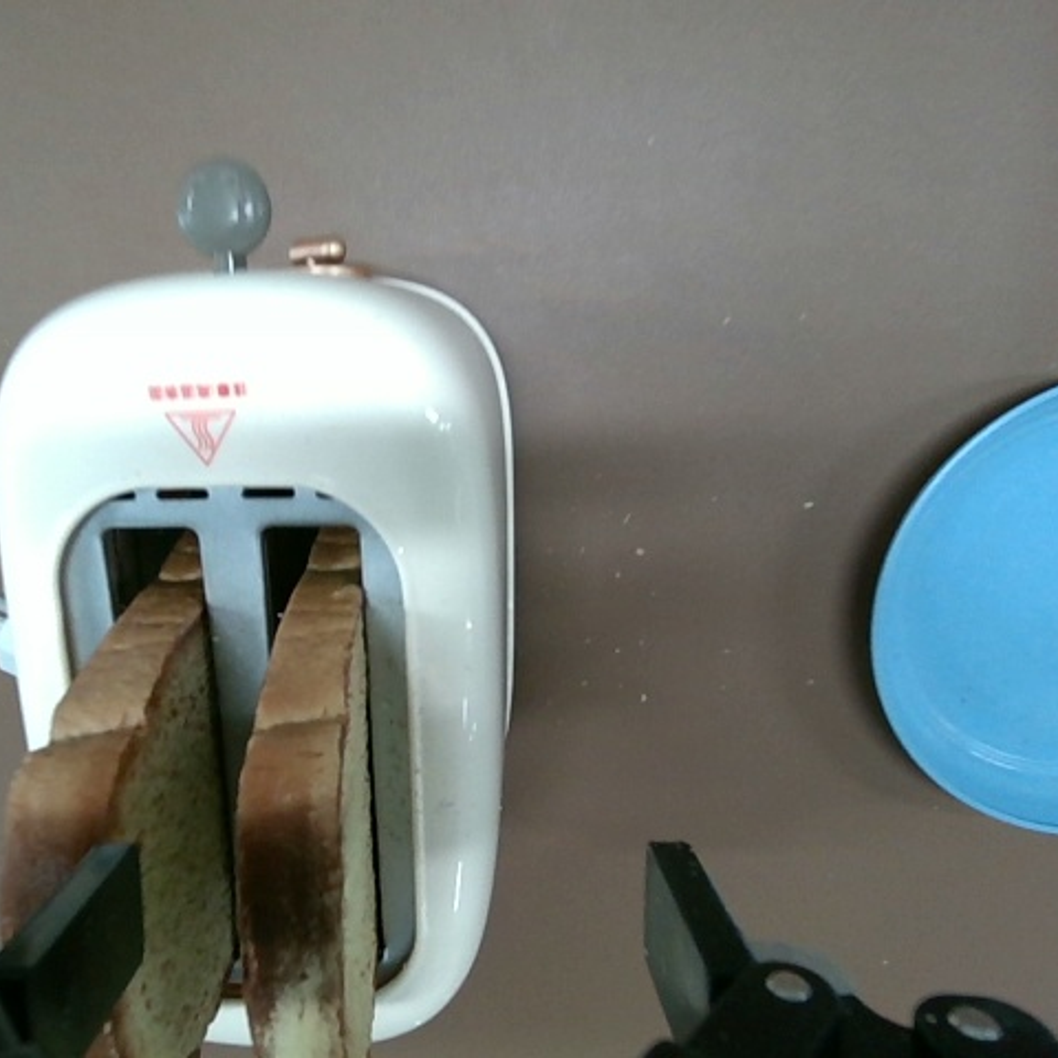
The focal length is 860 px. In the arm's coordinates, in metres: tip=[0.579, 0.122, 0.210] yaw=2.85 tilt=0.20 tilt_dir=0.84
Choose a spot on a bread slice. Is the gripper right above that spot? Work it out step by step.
Bread slice: pixel (307, 931)
Where the gripper would land: (429, 721)
Offset right in the picture: about -0.014 m
Offset up in the picture: about -0.004 m
Picture right, in the arm's axes = (cos(yaw), sin(yaw)) = (cos(2.85), sin(2.85)) = (-0.958, 0.287)
Picture up, in the arm's axes = (-sin(yaw), cos(yaw)) = (-0.287, -0.958)
Move = offset right * picture right + offset up * picture up = -0.014 * (-0.958, 0.287) + (-0.004) * (-0.287, -0.958) = (0.015, 0.000) m
Target = tip + move = (0.579, 0.122) + (0.015, 0.000) = (0.594, 0.122) m
Length of the move = sqrt(0.015^2 + 0.000^2) = 0.015 m
Lined up (within 0.02 m)? 0.015 < 0.02, so yes
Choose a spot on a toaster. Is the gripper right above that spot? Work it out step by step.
Toaster: pixel (250, 408)
Where the gripper would land: (429, 721)
Offset right in the picture: about -0.041 m
Offset up in the picture: about 0.081 m
Picture right, in the arm's axes = (cos(yaw), sin(yaw)) = (cos(2.85), sin(2.85)) = (-0.958, 0.287)
Picture up, in the arm's axes = (-sin(yaw), cos(yaw)) = (-0.287, -0.958)
Move = offset right * picture right + offset up * picture up = -0.041 * (-0.958, 0.287) + 0.081 * (-0.287, -0.958) = (0.016, -0.089) m
Target = tip + move = (0.579, 0.122) + (0.016, -0.089) = (0.595, 0.033) m
Length of the move = sqrt(0.016^2 + (-0.089)^2) = 0.090 m
Lined up (within 0.02 m)? 0.090 >= 0.02, so no
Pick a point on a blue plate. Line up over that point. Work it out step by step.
Blue plate: pixel (1012, 583)
Where the gripper would land: (429, 721)
Offset right in the picture: about 0.228 m
Offset up in the picture: about -0.012 m (measured parallel to the ground, though from here the point appears above the landing spot)
Picture right, in the arm's axes = (cos(yaw), sin(yaw)) = (cos(2.85), sin(2.85)) = (-0.958, 0.287)
Picture up, in the arm's axes = (-sin(yaw), cos(yaw)) = (-0.287, -0.958)
Move = offset right * picture right + offset up * picture up = 0.228 * (-0.958, 0.287) + (-0.012) * (-0.287, -0.958) = (-0.215, 0.077) m
Target = tip + move = (0.579, 0.122) + (-0.215, 0.077) = (0.364, 0.199) m
Length of the move = sqrt((-0.215)^2 + 0.077^2) = 0.228 m
Already lined up (within 0.02 m)? 0.228 >= 0.02, so no
